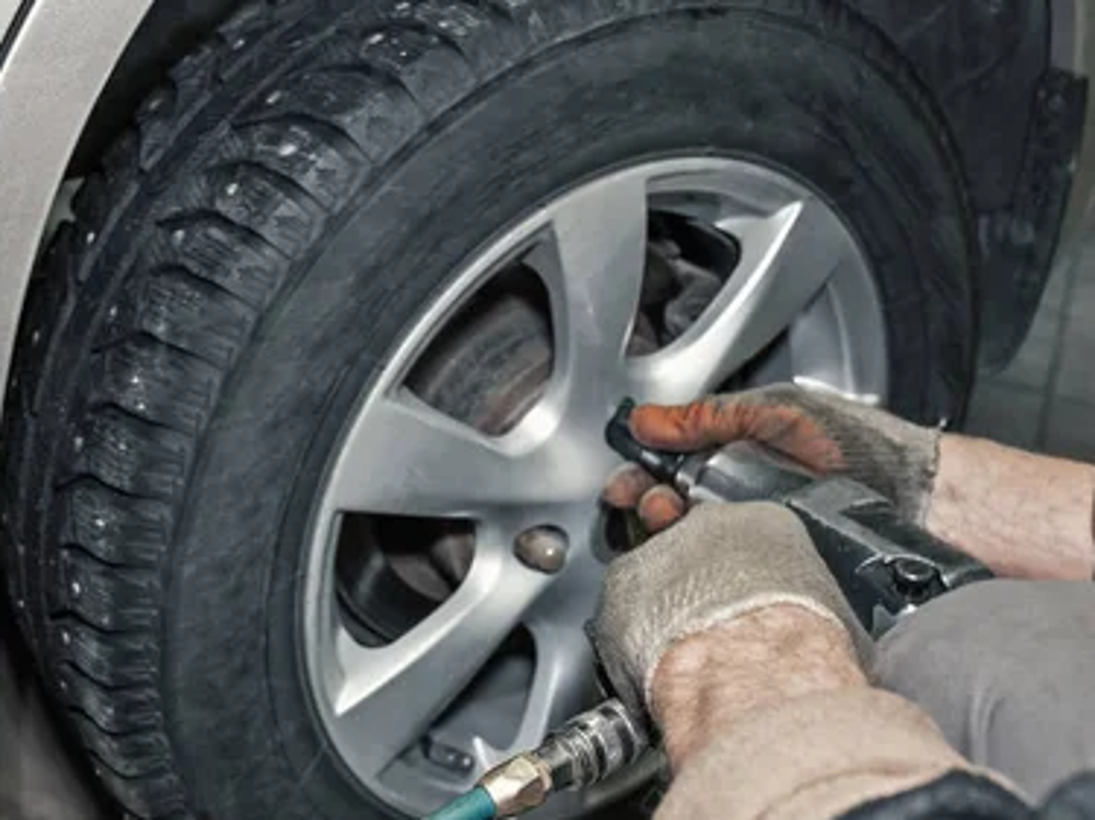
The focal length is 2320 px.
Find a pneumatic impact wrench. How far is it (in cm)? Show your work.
Position in the image: (827, 517)
Edge pixels: (611, 421), (982, 579)
Size in the image = √((982 − 611)² + (579 − 421)²) = 403 px
Actual size ≈ 20.7 cm
Depth = focal length × actual size ÷ size in the image = 2320 × 20.7 ÷ 403 = 119.2 cm
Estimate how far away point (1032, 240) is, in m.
1.645
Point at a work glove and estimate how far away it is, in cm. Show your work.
Position in the image: (789, 439)
Edge pixels: (614, 474), (938, 445)
Size in the image = √((938 − 614)² + (474 − 445)²) = 325 px
Actual size ≈ 18.9 cm
Depth = focal length × actual size ÷ size in the image = 2320 × 18.9 ÷ 325 = 134.9 cm
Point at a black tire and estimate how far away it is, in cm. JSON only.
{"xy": [316, 299], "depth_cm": 117.3}
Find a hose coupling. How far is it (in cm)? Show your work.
Position in the image: (567, 760)
Edge pixels: (492, 798), (640, 725)
Size in the image = √((640 − 492)² + (798 − 725)²) = 165 px
Actual size ≈ 7.8 cm
Depth = focal length × actual size ÷ size in the image = 2320 × 7.8 ÷ 165 = 109.7 cm
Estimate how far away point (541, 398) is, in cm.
134.7
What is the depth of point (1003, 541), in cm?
135.2
